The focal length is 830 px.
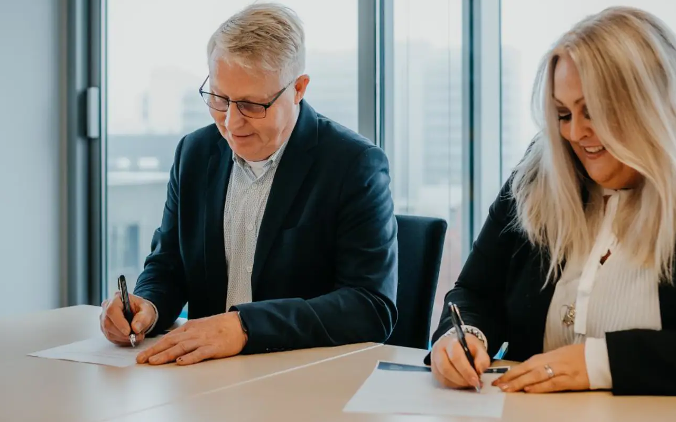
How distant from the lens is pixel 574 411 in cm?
122

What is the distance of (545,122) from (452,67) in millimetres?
1172

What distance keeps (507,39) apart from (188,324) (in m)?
1.55

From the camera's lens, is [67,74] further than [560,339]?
Yes

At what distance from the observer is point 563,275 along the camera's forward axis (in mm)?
1611

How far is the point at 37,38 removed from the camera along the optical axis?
349 centimetres

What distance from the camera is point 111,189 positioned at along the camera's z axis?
3668 millimetres

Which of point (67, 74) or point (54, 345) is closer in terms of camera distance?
point (54, 345)

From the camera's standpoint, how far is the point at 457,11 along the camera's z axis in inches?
107

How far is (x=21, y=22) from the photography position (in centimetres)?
342

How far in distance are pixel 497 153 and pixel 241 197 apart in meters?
1.05

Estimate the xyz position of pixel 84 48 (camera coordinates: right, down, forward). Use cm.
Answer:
(-111, -71, 363)

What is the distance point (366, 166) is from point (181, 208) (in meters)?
0.50

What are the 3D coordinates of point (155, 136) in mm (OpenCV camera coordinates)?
(-774, -317, 3529)

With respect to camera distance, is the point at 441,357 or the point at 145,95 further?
the point at 145,95

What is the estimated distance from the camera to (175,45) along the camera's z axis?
11.4 ft

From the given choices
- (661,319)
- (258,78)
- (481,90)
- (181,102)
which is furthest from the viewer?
(181,102)

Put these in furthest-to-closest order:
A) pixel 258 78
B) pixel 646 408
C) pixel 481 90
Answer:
pixel 481 90, pixel 258 78, pixel 646 408

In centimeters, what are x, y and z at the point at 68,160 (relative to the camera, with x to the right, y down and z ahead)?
(-118, -22, 363)

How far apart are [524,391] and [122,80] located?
9.00 ft

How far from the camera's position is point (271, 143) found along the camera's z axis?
1.97m

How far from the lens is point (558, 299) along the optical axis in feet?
5.27

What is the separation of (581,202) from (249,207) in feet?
2.61
